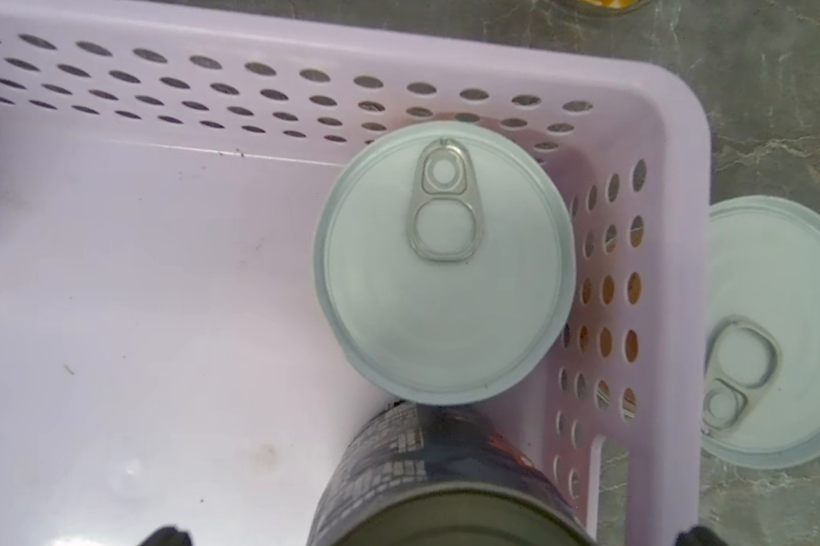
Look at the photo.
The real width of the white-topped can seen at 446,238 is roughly 2.8 inches.
